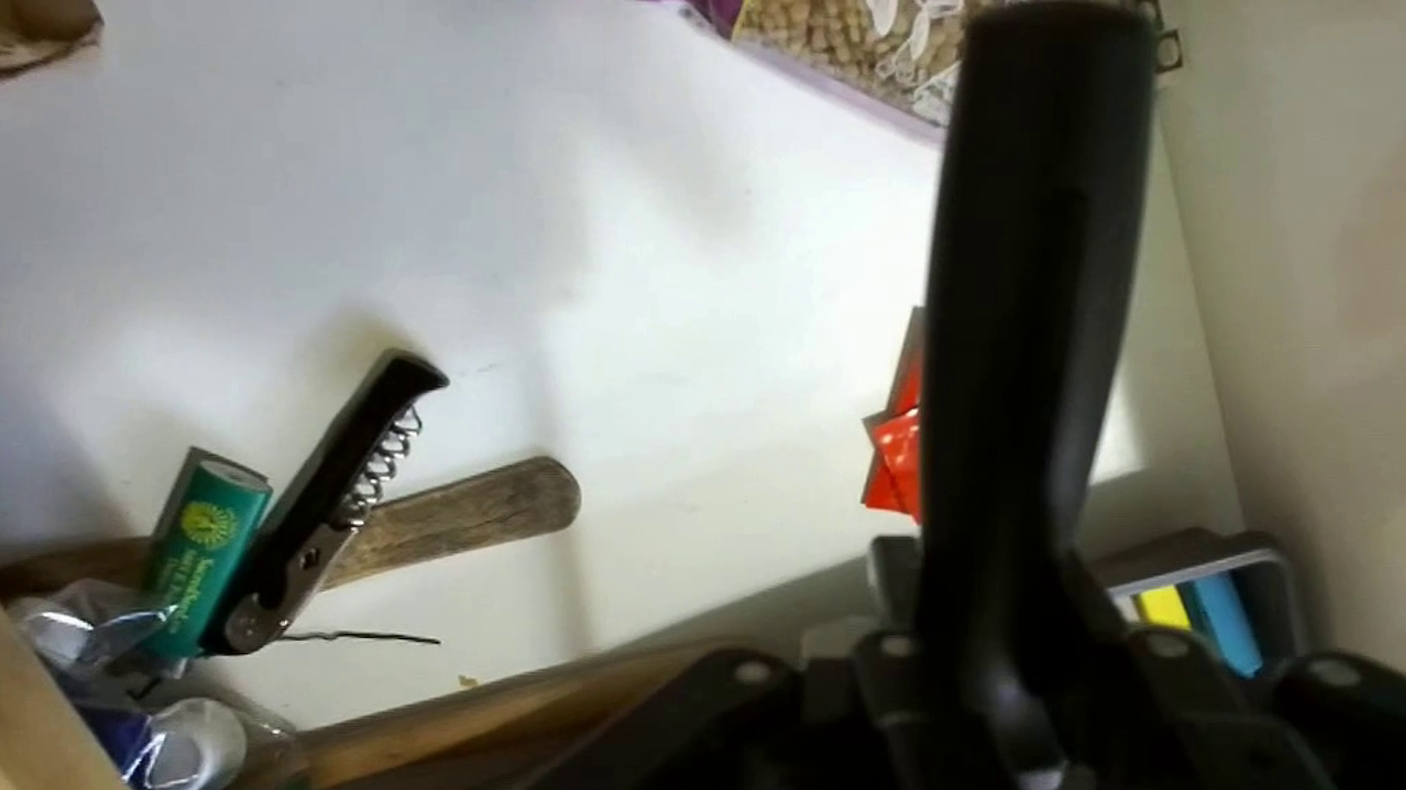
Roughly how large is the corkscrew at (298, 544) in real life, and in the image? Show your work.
Actual span ~ 13.0 cm
Edges: (225, 652), (425, 361)
Span in pixels = sqrt((425 - 225)**2 + (652 - 361)**2) = 353 px
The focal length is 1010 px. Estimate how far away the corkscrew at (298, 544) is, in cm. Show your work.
Distance from the camera = focal length * actual span / span in pixels = 1010 * 13.0 / 353 = 37.2 cm
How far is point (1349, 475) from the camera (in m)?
0.323
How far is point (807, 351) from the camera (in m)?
0.367
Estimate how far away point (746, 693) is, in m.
0.115
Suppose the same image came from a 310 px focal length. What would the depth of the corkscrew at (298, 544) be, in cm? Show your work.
Distance from the camera = focal length * actual span / span in pixels = 310 * 13.0 / 353 = 11.4 cm
